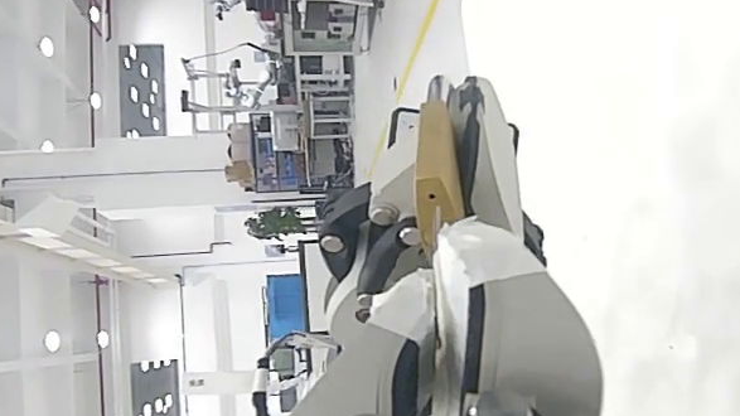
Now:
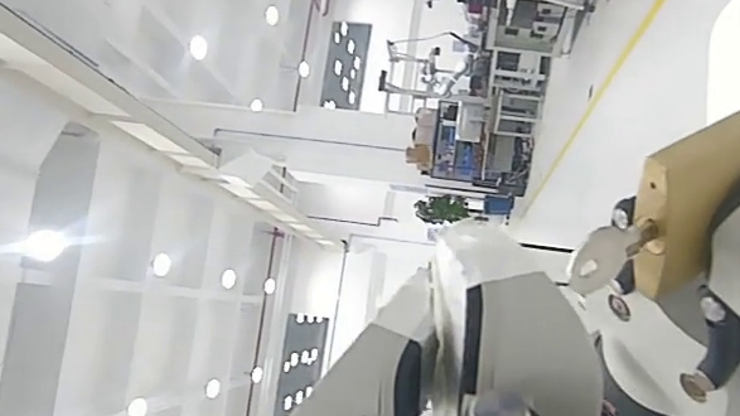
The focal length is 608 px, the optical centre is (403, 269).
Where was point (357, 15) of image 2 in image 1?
[144, 36]
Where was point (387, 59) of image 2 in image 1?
[186, 78]
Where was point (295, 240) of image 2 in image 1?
[122, 284]
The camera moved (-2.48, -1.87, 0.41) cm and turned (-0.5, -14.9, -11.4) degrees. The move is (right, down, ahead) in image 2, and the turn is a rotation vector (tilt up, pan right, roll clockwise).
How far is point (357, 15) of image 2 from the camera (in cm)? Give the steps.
Match in image 1: (144, 36)
Lens distortion: too large to triangulate
Depth ≈ 735.7 cm
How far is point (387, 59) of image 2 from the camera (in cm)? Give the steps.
Match in image 1: (186, 78)
Lens distortion: small
Corrected for the turn = (186, 78) rotated by (0.5, 14.9, 11.4) degrees = (391, 59)
Disparity in x = 391 − 387 = 4 px, too small to triangulate
Depth ≈ 703.4 cm
